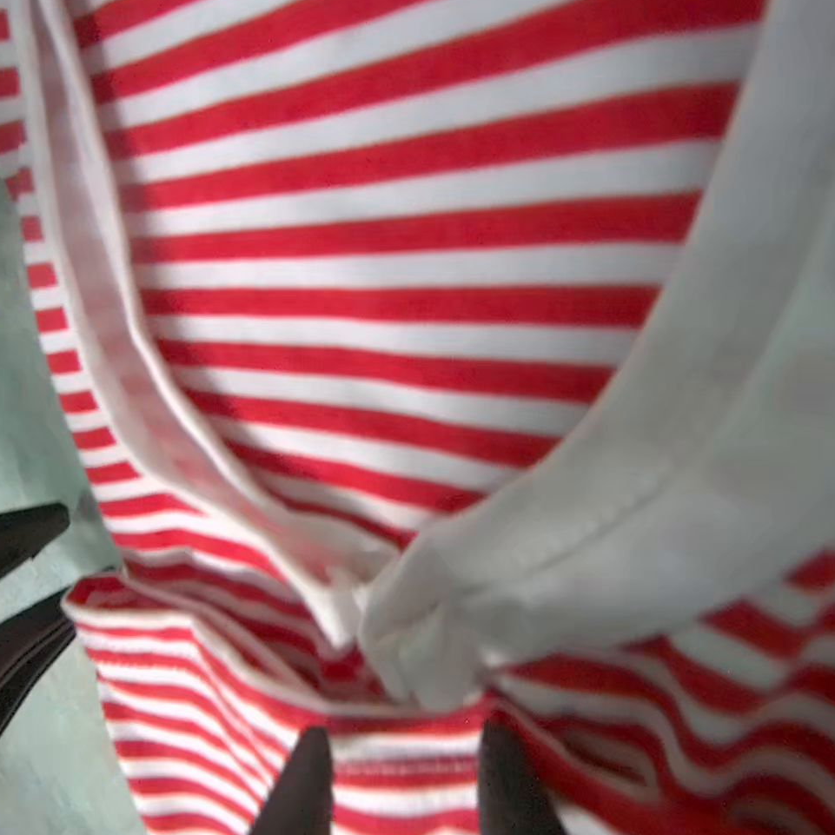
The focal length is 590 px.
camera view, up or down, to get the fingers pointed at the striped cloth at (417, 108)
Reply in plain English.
Move up in the image.
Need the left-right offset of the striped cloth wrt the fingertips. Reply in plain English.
For the striped cloth: 0.4 cm right.
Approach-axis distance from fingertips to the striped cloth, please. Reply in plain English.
2.2 cm more.
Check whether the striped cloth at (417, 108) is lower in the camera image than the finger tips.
No.
